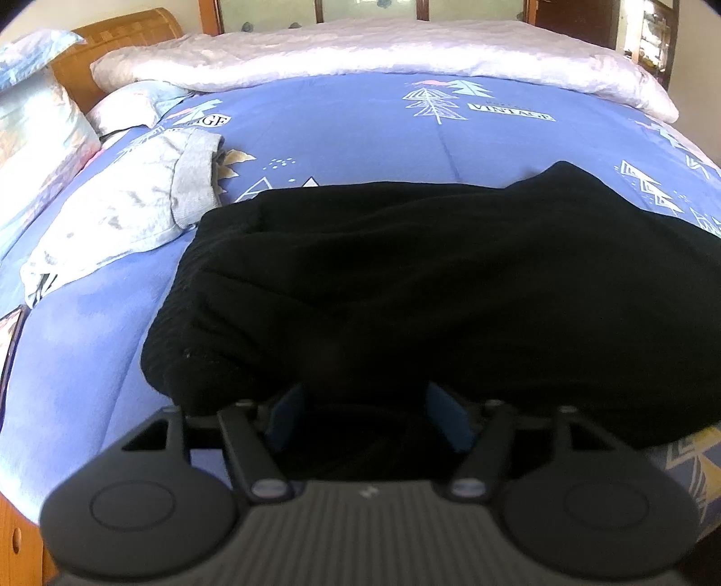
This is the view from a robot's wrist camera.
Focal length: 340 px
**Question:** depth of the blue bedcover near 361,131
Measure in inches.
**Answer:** The depth is 16.2 inches.

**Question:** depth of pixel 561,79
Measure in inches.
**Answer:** The depth is 24.3 inches.

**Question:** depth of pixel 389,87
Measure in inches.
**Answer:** The depth is 22.7 inches.

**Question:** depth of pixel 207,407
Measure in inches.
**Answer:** The depth is 5.2 inches.

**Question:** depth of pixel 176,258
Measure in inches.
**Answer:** The depth is 10.3 inches.

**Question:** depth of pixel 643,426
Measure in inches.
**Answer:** The depth is 5.1 inches.

